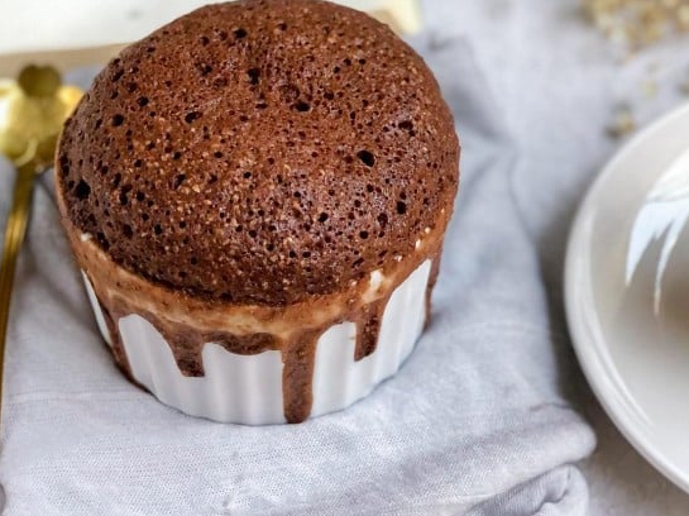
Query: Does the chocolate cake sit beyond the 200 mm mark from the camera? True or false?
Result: true
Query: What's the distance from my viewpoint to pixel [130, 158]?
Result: Approximately 388 mm.
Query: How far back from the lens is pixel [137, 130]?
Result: The camera is 391 mm from pixel [137, 130].
